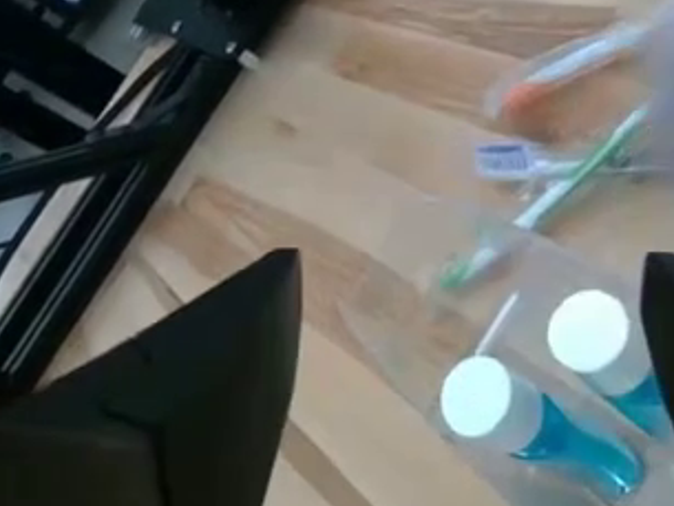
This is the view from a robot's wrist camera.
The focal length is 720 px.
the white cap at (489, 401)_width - 2.0 centimeters
